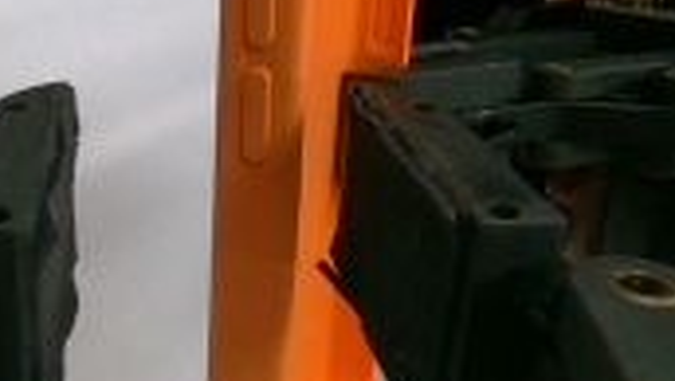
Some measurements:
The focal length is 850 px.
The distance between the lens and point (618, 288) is 3 in.
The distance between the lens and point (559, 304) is 3 in.
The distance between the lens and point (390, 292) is 4 in.
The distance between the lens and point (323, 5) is 6 in.
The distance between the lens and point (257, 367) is 5 in.
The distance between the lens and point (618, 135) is 7 in.
